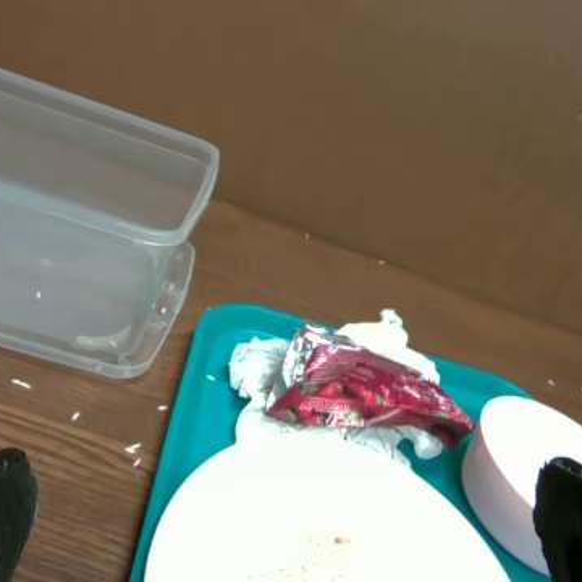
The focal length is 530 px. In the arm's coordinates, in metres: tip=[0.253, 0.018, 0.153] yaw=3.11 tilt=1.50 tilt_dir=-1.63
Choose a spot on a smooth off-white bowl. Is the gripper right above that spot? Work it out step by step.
Smooth off-white bowl: at (524, 435)
Where the gripper would land: below the image
Error right in the image ≈ 0.203 m
Error up in the image ≈ 0.176 m
Image right, in the arm's axes = (cos(yaw), sin(yaw)) = (cos(3.11), sin(3.11)) = (-1.000, 0.032)
Image up, in the arm's axes = (-sin(yaw), cos(yaw)) = (-0.032, -1.000)
Move = error right * image right + error up * image up = 0.203 * (-1.000, 0.032) + 0.176 * (-0.032, -1.000) = (-0.209, -0.170) m
Goal = tip + move = (0.253, 0.018) + (-0.209, -0.170) = (0.044, -0.152) m
Length of the move = sqrt((-0.209)^2 + (-0.170)^2) = 0.269 m
Lined up (within 0.02 m)? 0.269 >= 0.02, so no
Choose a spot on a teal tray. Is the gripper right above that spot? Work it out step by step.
Teal tray: at (209, 404)
Where the gripper would land: below the image
Error right in the image ≈ 0.007 m
Error up in the image ≈ 0.184 m
Image right, in the arm's axes = (cos(yaw), sin(yaw)) = (cos(3.11), sin(3.11)) = (-1.000, 0.032)
Image up, in the arm's axes = (-sin(yaw), cos(yaw)) = (-0.032, -1.000)
Move = error right * image right + error up * image up = 0.007 * (-1.000, 0.032) + 0.184 * (-0.032, -1.000) = (-0.013, -0.184) m
Goal = tip + move = (0.253, 0.018) + (-0.013, -0.184) = (0.240, -0.166) m
Length of the move = sqrt((-0.013)^2 + (-0.184)^2) = 0.184 m
Lined up (within 0.02 m)? 0.184 >= 0.02, so no
